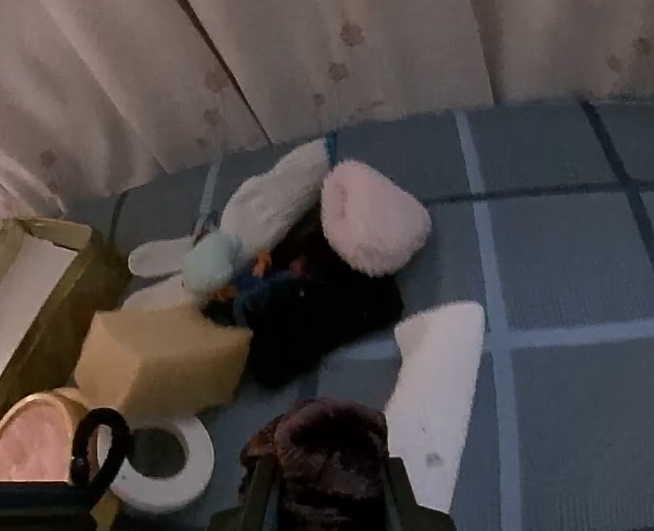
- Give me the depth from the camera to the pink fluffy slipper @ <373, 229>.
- 0.238 m.
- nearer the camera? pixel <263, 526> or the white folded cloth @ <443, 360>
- Pixel <263, 526>.
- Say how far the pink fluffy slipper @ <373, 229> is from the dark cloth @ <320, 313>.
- 0.055 m.
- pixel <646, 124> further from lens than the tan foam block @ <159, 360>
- Yes.
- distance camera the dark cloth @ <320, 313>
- 0.256 m.
